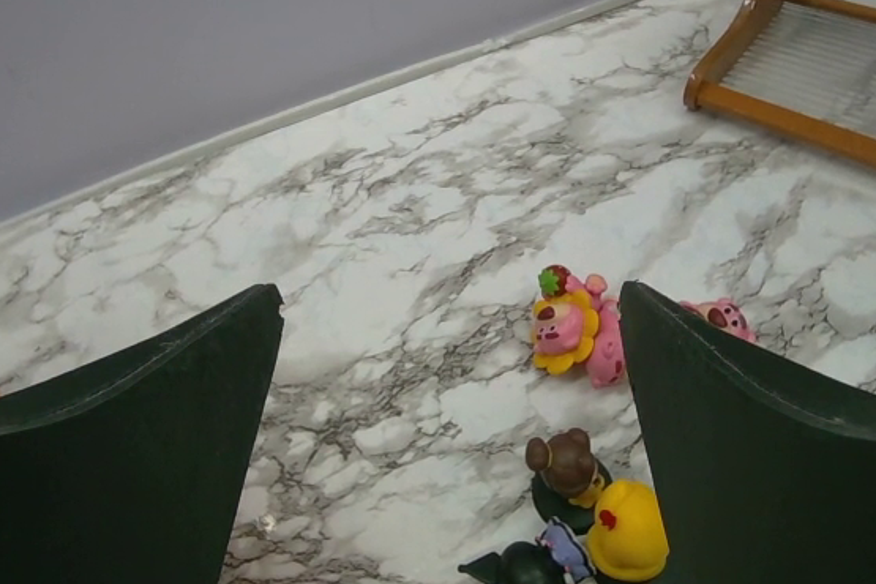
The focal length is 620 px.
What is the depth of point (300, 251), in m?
0.504
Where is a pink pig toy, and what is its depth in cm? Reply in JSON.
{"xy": [726, 308], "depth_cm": 37.8}
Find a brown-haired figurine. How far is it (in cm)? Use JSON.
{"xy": [569, 482], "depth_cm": 31.6}
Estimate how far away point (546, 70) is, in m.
0.601
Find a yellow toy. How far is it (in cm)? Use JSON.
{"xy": [628, 545], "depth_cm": 28.9}
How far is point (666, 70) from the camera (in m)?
0.576
